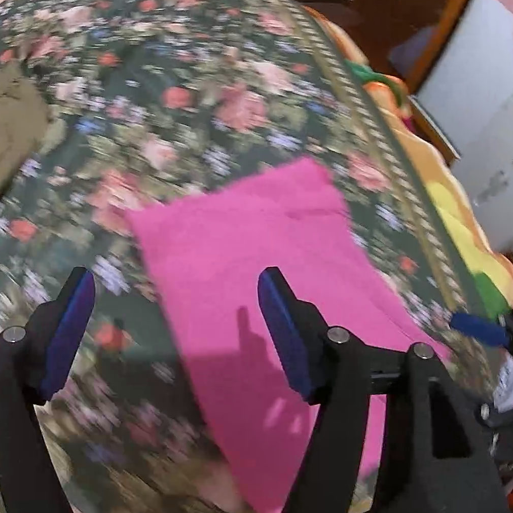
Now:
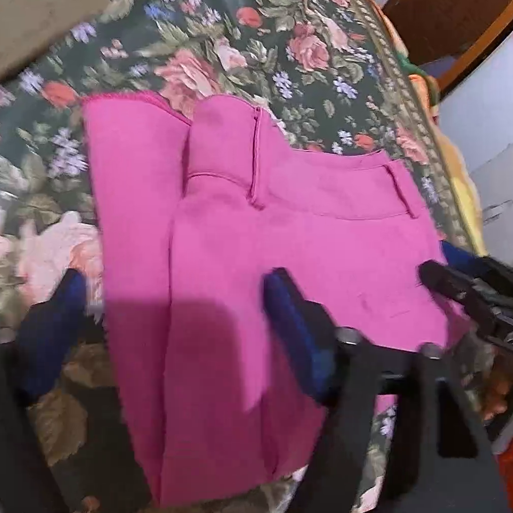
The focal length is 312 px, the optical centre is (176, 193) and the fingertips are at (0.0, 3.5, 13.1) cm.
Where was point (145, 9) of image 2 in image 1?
[77, 127]
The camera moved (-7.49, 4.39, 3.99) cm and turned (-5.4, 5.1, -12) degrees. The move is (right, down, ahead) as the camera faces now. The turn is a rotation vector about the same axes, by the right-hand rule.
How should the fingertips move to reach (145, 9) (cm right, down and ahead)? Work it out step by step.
Match in image 1: (77, 127)
Lens distortion: noticeable, but triangulation still works here
With the camera's turn undone = (77, 127) rotated by (5.4, -5.1, 12) degrees = (63, 70)
Shift in x = 63 - 145 = -82 px
Pixels from centre = 63 - 176 = -113 px
Depth = (focal length * move right - pixels from centre * move ahead) / shift = (312 * (-7.49) - (-113) * 3.99) / (-82) = (-2336.88 - (-450.87)) / (-82) = -1886.01 / (-82) = 23.0 cm
Right of the camera ~ -2.6 cm
Down from the camera ~ -15.6 cm
From the fingertips = (right, down, depth) - fingertips = (-2.6, -15.6, 23.0) - (0.0, 3.5, 13.1) = (-2.6, -19.1, 9.9) cm
Between the fingers? no
